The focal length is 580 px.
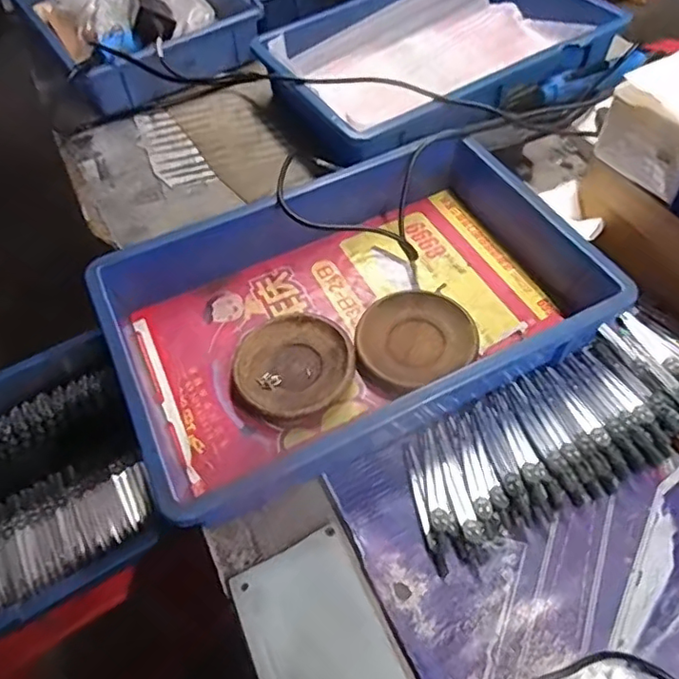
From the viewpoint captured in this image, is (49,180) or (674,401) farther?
(49,180)

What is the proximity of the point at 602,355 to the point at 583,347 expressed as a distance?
0.061 feet

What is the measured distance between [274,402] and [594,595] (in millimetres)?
298

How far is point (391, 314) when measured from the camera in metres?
0.577

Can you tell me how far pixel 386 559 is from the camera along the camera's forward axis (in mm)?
453

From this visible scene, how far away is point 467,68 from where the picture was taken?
829 millimetres

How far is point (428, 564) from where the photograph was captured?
45.0 centimetres

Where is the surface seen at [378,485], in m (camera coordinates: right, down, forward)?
(0.033, 0.124, 0.491)

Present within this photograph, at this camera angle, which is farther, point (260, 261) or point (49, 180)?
point (49, 180)

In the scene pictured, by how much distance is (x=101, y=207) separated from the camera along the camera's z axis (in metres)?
0.710

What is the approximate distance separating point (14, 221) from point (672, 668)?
1824 mm

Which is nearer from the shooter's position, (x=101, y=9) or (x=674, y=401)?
(x=674, y=401)

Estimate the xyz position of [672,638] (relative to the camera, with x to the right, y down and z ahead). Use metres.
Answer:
(0.239, 0.214, 0.413)

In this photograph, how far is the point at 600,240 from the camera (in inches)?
23.65

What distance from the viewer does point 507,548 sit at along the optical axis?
0.453 meters

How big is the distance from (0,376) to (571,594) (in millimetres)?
642

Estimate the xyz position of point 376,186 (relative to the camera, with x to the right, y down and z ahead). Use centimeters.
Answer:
(4.1, -17.1, 64.4)

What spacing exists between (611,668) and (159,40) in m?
0.853

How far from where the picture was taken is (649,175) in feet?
1.716

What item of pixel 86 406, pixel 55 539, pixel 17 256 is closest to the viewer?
pixel 55 539

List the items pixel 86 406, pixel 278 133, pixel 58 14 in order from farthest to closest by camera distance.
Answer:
1. pixel 58 14
2. pixel 278 133
3. pixel 86 406

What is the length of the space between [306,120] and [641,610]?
609mm

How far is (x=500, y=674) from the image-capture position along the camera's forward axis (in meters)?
0.405
